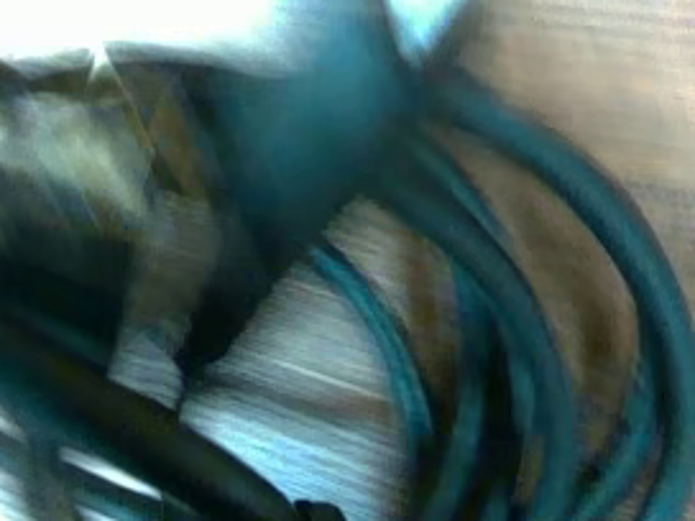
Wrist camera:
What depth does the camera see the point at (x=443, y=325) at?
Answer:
13.9 centimeters, roughly.
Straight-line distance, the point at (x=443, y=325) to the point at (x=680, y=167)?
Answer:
approx 4.4 centimeters
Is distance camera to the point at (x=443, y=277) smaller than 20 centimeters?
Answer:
Yes.
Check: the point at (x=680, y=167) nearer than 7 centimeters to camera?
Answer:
No.
